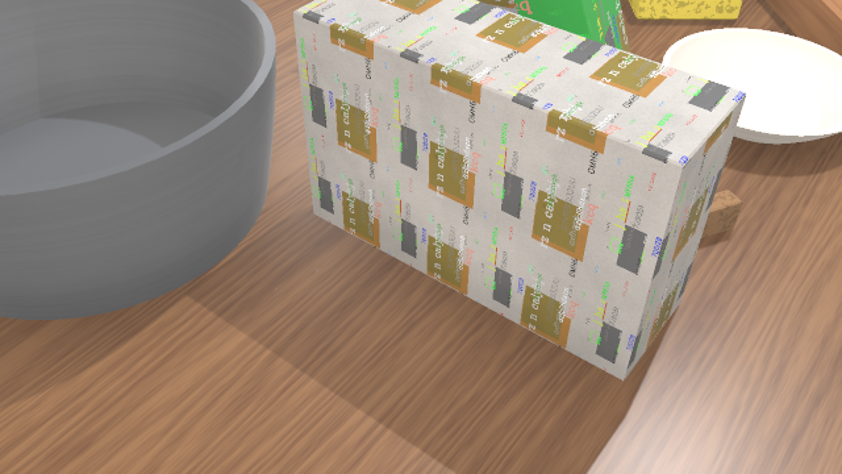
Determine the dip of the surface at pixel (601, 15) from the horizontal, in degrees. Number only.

69

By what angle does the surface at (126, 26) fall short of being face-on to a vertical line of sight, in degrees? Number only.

81

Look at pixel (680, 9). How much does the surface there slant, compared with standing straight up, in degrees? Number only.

0

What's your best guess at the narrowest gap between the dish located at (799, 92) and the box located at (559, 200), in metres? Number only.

0.12

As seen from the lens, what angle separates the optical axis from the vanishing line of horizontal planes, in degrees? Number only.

42

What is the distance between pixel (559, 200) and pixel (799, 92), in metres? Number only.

0.28

